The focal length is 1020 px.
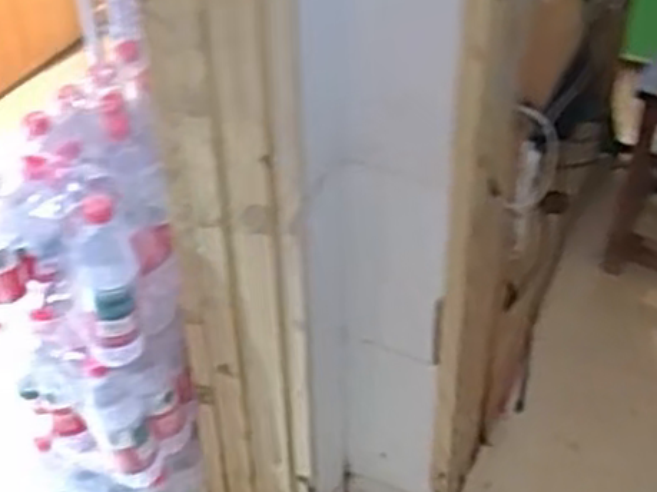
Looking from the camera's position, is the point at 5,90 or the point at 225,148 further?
the point at 5,90

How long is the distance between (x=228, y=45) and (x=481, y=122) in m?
0.28

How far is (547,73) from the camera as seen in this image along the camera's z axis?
1.23 meters

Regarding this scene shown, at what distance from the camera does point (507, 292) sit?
59.19 inches

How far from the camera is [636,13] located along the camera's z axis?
2266 mm

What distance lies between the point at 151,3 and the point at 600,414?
111.9 cm

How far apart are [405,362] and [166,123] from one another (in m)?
0.48

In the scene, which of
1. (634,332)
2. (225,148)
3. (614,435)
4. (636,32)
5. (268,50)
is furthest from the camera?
(636,32)

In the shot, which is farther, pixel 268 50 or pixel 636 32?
pixel 636 32

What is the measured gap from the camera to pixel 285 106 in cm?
101.9

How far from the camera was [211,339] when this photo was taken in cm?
131.0

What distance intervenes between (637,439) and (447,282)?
0.69m

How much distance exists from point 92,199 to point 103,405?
322 mm

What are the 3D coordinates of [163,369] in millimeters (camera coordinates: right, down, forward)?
(-226, 170, 1413)

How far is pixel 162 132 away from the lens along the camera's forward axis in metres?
1.12

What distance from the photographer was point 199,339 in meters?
1.32

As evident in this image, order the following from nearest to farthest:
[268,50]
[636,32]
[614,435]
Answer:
[268,50]
[614,435]
[636,32]

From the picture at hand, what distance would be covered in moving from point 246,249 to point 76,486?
0.55 m

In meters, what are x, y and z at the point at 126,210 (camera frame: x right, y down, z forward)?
(-0.254, -0.044, 1.294)

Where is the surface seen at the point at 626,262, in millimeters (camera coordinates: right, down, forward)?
(562, 31, 1904)

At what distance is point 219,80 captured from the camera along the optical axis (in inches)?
41.48

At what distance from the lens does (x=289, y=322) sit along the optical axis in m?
1.22

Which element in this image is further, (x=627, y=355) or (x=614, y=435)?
(x=627, y=355)
